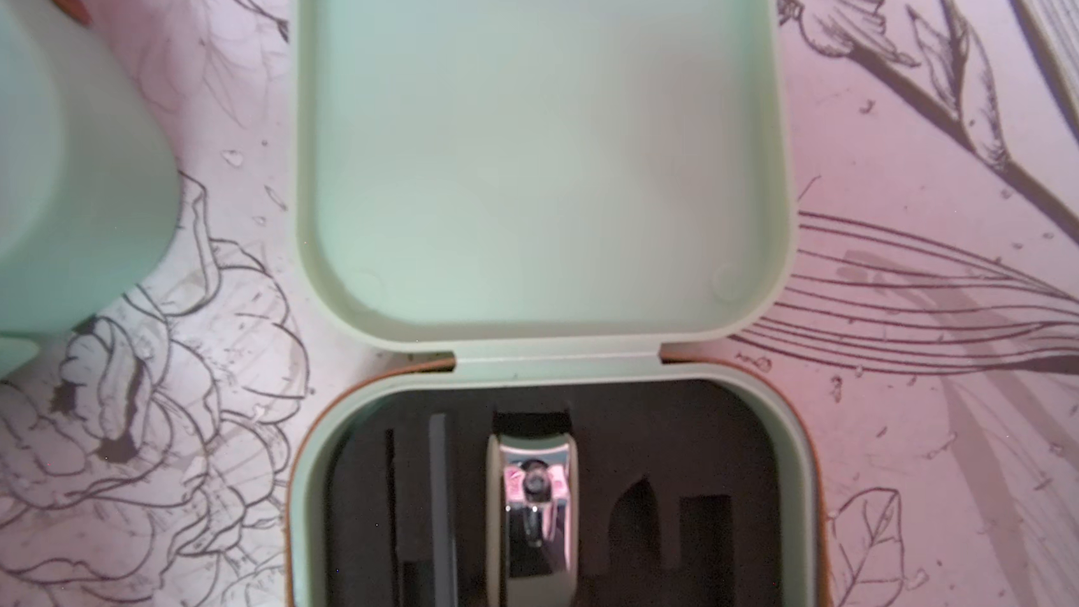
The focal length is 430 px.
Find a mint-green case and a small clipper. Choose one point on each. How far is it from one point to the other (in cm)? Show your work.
Mint-green case: pixel (545, 201), depth ≈ 9.1 cm
Small clipper: pixel (532, 466), depth ≈ 8.2 cm
Gap across the image ≈ 5.0 cm
Depth gap = 9.1 - 8.2 = 0.9 cm
Straight-line distance = √(gap across the image² + depth gap²) = √(5.0² + 0.9²) = 5.1 cm
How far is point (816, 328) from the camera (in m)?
0.111
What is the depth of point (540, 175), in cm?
9.1
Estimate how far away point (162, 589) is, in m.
0.100
